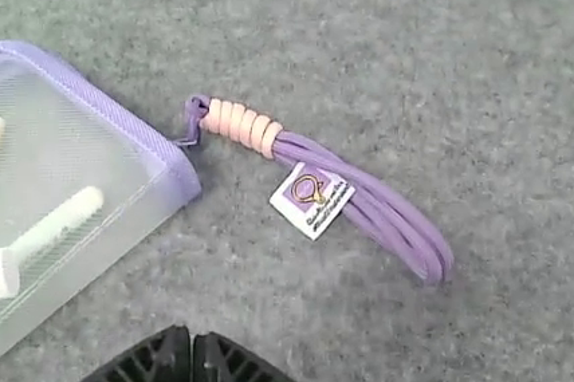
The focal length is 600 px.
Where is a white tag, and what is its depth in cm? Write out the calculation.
Pixel: (313, 195)
Opposite edges: (291, 222), (330, 172)
Span in the image = sqrt((330 - 291)^2 + (222 - 172)^2) = 63 px
Real span ≈ 2.9 cm
Depth = focal length * real span / span in the image = 600 * 2.9 / 63 = 27.6 cm
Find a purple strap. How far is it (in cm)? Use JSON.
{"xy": [386, 217], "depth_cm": 26.7}
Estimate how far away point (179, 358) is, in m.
0.121
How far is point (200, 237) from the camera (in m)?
0.276
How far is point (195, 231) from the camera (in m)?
0.278
